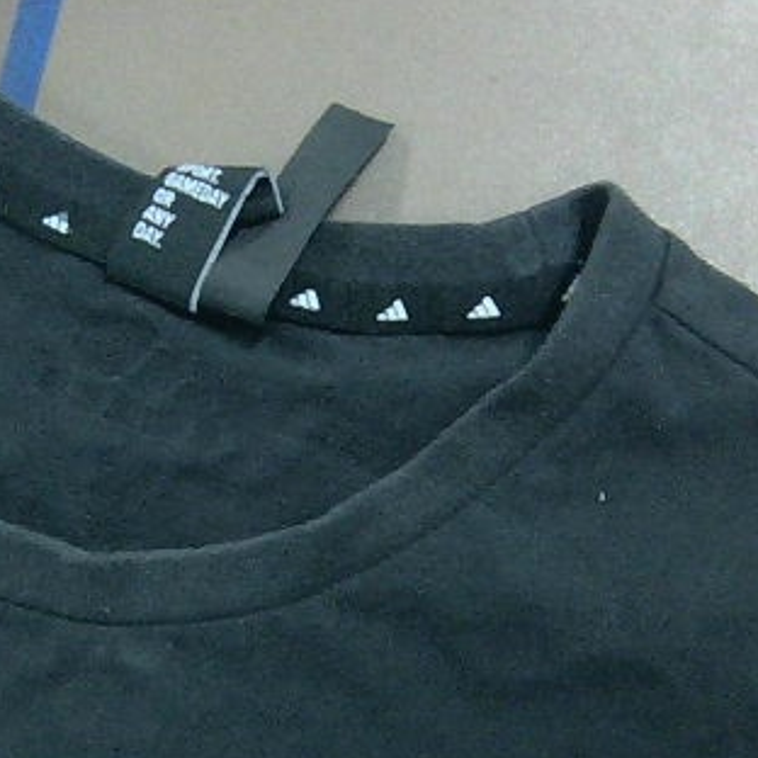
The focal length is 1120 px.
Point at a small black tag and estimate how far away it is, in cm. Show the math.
Position in the image: (166, 251)
Opposite edges: (137, 289), (243, 168)
Size in pixels = √((243 - 137)² + (289 - 168)²) = 161 px
True size ≈ 3.4 cm
Depth = focal length × true size / size in pixels = 1120 × 3.4 / 161 = 23.7 cm
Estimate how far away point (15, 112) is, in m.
0.253
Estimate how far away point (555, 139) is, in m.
0.250
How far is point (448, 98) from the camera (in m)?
0.253
